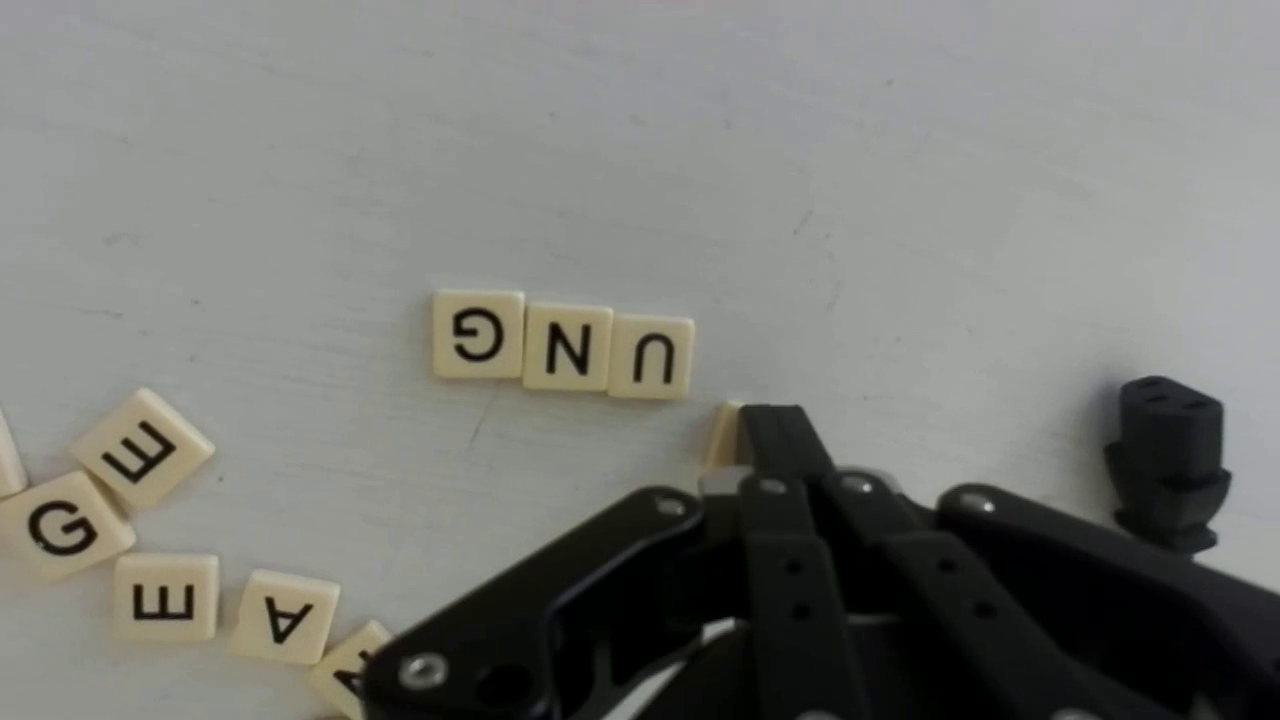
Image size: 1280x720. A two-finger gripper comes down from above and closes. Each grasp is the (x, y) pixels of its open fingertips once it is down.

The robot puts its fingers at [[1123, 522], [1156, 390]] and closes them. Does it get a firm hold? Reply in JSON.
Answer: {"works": false, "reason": "finger_hits_object"}

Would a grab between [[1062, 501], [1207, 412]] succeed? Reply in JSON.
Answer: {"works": true}

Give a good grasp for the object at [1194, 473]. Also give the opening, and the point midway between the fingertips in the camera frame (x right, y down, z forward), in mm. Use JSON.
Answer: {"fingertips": [[1105, 332], [1157, 579]], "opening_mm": 77, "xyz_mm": [131, 26, 196]}

